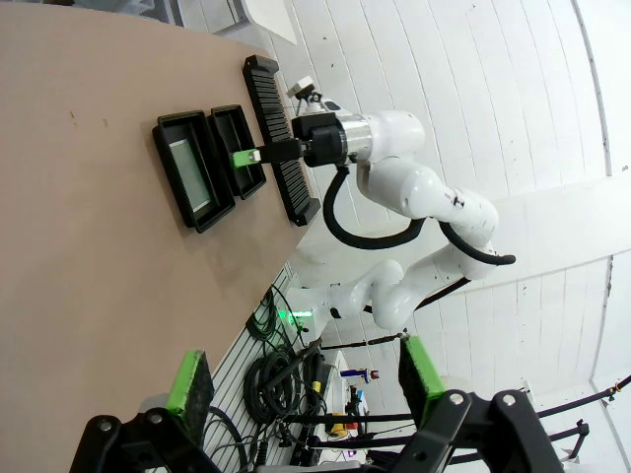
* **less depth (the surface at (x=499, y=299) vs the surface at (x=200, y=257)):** the surface at (x=200, y=257)
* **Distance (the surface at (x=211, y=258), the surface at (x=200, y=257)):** 2.8 cm
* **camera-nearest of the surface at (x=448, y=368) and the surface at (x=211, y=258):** the surface at (x=211, y=258)
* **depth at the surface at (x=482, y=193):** 199.7 cm
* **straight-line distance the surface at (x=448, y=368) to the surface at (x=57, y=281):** 278.0 cm
